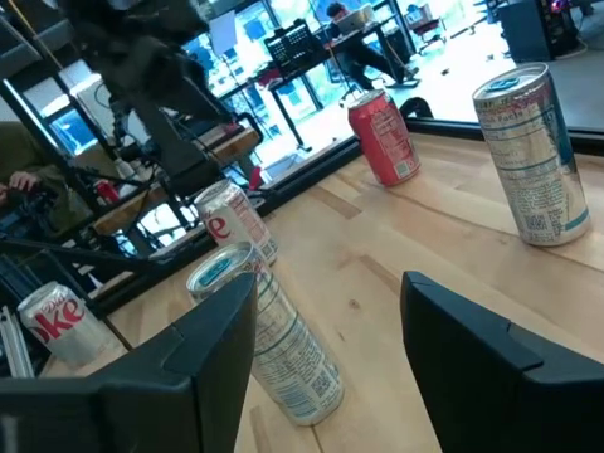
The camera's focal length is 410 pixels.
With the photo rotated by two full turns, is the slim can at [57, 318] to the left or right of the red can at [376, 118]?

Left

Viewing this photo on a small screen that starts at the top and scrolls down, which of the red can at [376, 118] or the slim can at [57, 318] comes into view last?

The slim can

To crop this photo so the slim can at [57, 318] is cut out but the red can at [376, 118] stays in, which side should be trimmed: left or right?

Left

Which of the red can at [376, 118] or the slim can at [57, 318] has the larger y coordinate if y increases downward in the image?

The slim can

